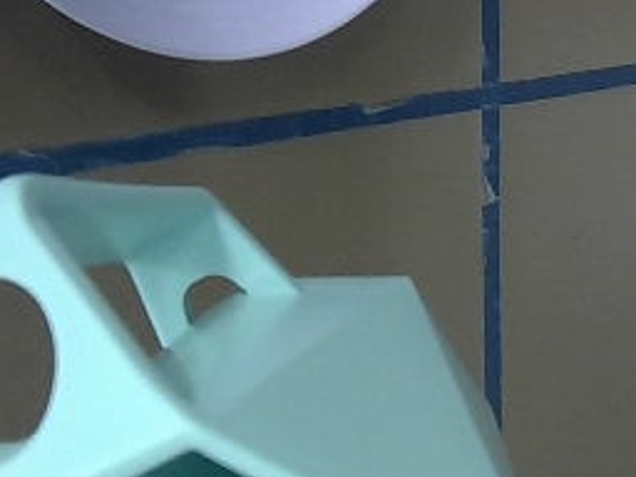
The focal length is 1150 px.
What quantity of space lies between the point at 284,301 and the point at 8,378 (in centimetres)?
20.0

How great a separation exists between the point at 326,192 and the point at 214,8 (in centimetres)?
7.8

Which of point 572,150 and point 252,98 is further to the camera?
point 572,150

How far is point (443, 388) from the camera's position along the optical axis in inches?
7.35

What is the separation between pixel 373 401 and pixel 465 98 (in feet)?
0.92

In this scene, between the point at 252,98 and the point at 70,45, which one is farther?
the point at 252,98

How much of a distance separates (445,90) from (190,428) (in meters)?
0.31

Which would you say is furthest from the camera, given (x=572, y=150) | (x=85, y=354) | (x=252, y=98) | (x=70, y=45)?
(x=572, y=150)

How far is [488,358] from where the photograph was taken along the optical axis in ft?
1.54

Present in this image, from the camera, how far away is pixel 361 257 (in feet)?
1.42

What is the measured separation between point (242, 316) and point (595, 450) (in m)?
0.33

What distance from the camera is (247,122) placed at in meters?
0.40

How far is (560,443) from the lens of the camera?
49.4 centimetres

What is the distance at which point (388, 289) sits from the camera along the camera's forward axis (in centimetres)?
22.0

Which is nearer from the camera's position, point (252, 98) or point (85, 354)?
point (85, 354)

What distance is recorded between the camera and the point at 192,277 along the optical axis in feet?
0.77

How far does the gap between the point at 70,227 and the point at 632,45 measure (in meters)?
0.33

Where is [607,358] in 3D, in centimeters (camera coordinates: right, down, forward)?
(12.7, 5.3, 49.4)

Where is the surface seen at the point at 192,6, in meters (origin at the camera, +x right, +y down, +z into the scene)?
(-0.039, -0.074, 0.379)

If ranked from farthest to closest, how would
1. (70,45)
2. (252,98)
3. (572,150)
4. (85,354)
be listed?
(572,150) > (252,98) > (70,45) > (85,354)

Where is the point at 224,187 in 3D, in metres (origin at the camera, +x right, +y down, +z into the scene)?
(-0.032, -0.017, 0.405)

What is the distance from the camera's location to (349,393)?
0.549ft

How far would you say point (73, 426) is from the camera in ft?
0.48
